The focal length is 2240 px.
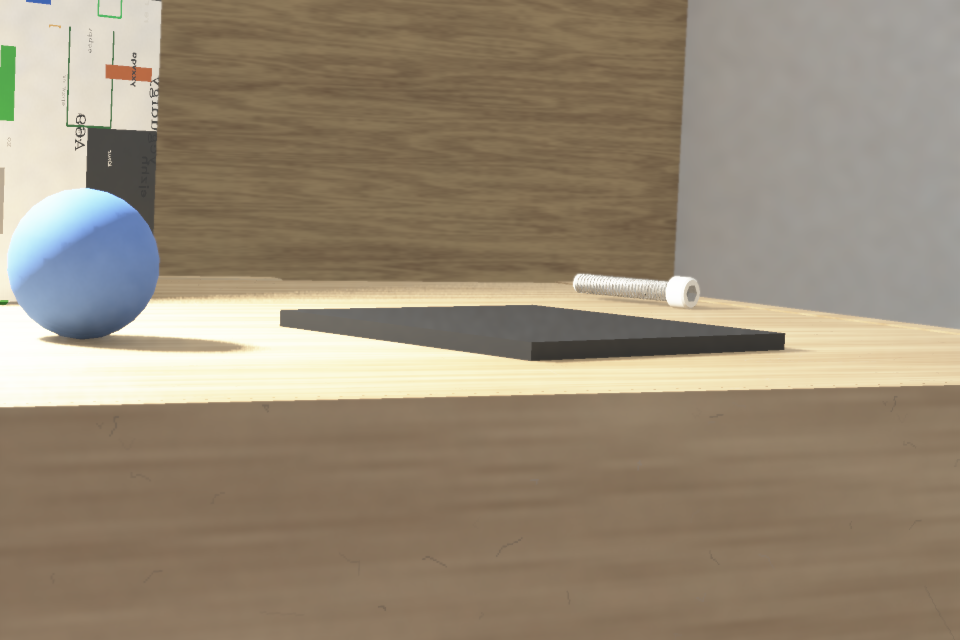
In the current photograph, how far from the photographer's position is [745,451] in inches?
16.85

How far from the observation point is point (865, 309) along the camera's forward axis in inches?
165.37

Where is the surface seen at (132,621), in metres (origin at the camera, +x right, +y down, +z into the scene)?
(-0.056, 0.049, 0.363)

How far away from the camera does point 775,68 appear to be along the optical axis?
4395 mm

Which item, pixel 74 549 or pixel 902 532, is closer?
pixel 74 549

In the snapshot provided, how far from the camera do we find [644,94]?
14.959 feet

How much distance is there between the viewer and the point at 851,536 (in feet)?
1.458

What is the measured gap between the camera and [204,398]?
1.220 ft

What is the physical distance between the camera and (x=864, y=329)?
1.984 ft

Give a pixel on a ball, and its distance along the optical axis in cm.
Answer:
[83, 263], 45.4 cm

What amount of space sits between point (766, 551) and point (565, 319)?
0.118 m

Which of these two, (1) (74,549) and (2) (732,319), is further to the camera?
(2) (732,319)

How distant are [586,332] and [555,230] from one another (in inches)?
156.07

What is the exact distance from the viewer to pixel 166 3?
3.914m

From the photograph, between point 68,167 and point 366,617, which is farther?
point 68,167

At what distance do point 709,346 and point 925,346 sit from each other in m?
0.077

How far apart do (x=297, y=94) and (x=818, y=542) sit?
3.695 meters

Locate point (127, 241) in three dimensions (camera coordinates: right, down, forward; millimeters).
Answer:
(-72, -16, 459)

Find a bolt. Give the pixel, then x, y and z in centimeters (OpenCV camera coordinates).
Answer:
(639, 289), at (4.7, -0.9, 66.3)
